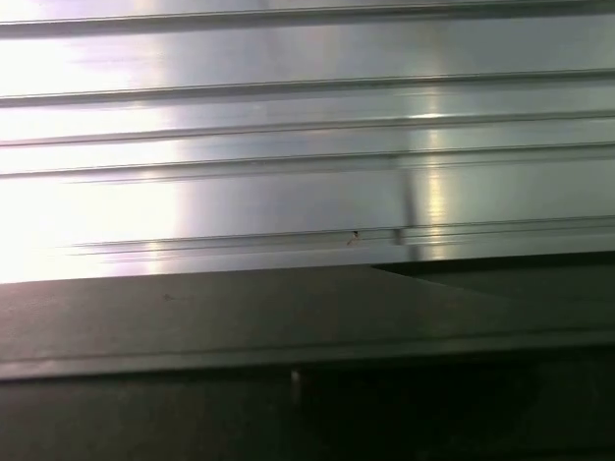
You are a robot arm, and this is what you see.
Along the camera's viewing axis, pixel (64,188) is two hundred ten millimetres out.
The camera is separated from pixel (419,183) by two hundred eighteen millimetres.
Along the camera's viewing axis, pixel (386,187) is two hundred seventeen millimetres out.
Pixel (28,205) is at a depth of two hundred nine millimetres.
